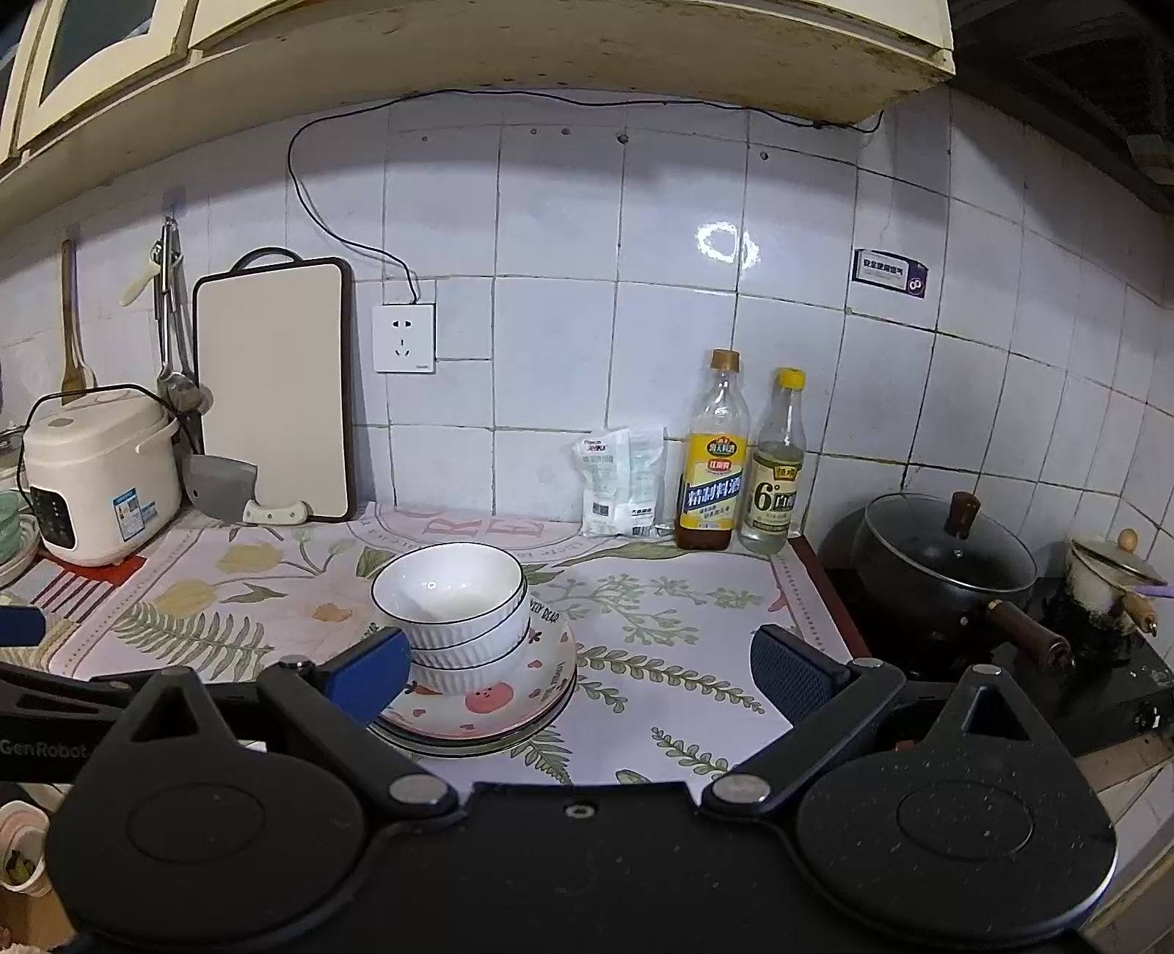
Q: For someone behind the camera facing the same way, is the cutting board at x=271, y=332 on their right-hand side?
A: no
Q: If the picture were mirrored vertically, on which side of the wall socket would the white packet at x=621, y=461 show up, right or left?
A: right
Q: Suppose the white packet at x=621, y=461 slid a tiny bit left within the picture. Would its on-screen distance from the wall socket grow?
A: no
